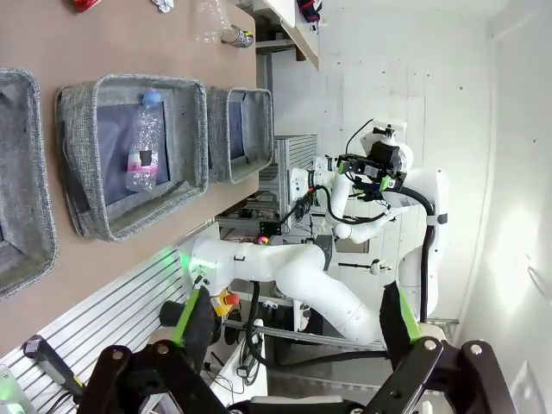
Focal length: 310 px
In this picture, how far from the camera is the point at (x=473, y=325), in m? Depth: 2.974 m.
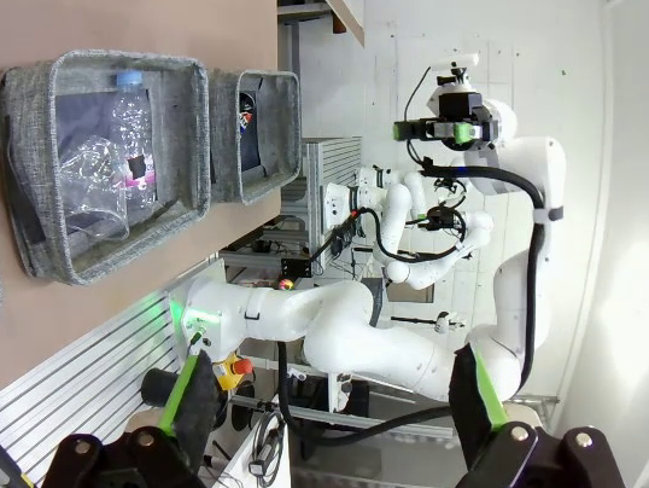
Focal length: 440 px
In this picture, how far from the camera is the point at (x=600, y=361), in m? Depth: 2.810 m.
